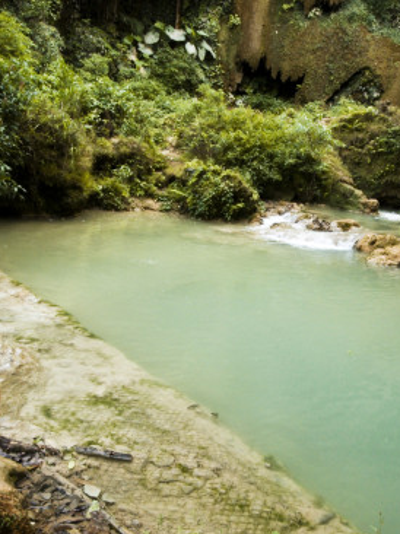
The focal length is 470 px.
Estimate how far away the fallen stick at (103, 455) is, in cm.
278.8
